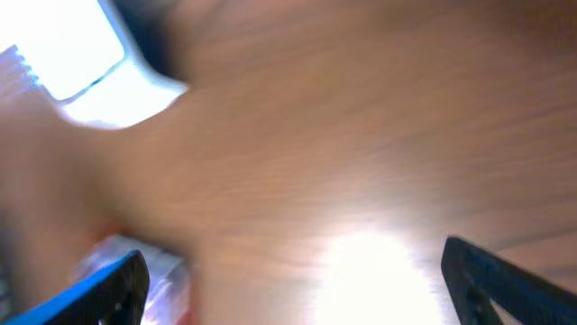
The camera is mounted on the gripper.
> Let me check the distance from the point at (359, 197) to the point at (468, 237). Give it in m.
About 0.078 m
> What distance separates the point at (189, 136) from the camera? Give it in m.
About 0.298 m
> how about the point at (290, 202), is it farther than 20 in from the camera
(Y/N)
N
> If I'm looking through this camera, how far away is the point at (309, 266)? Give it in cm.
About 25.8 cm
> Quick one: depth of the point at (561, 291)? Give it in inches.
About 2.4 in
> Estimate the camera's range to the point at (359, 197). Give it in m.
About 0.229 m
